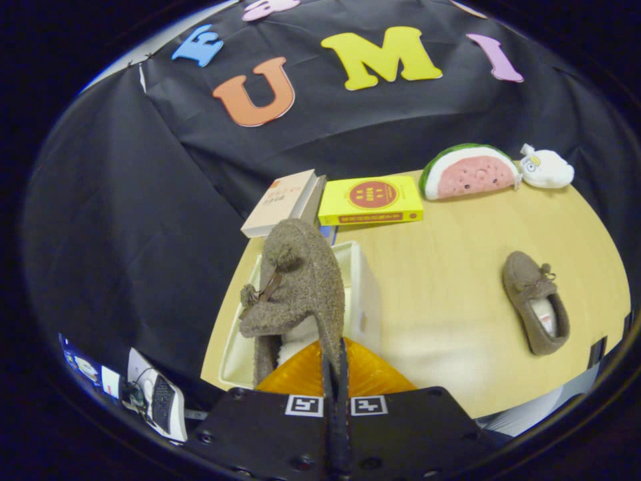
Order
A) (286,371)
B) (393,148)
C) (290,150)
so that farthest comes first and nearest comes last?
(290,150) > (393,148) > (286,371)

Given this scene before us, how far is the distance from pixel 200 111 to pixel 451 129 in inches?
42.44

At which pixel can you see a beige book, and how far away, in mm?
(282, 200), 611 mm

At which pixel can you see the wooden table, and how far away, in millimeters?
(443, 267), 380 millimeters

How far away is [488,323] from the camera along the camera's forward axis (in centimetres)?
25.0

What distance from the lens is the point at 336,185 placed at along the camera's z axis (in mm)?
624

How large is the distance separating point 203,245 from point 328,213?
0.69 m

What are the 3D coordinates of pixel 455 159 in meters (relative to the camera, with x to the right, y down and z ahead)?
(0.336, -0.241, 0.434)

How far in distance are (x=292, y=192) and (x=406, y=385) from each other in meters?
0.62

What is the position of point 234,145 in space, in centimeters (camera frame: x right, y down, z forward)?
(-39.5, -48.2, 81.4)

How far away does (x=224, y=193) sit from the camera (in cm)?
100.2

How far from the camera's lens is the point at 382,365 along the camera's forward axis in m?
0.10

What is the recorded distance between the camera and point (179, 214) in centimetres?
82.8

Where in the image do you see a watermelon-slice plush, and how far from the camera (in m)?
(469, 172), 0.424 m

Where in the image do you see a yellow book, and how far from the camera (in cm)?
[370, 199], 54.1 cm

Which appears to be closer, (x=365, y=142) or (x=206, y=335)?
(x=365, y=142)

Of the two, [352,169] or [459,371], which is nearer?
[459,371]

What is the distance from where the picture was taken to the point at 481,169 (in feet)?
1.33

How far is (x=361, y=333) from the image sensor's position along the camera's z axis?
0.23 meters

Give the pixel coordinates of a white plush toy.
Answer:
[546, 167]

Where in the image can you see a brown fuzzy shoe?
(299,280)

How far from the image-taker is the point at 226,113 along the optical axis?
2.327ft

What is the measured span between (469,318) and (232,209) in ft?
3.56
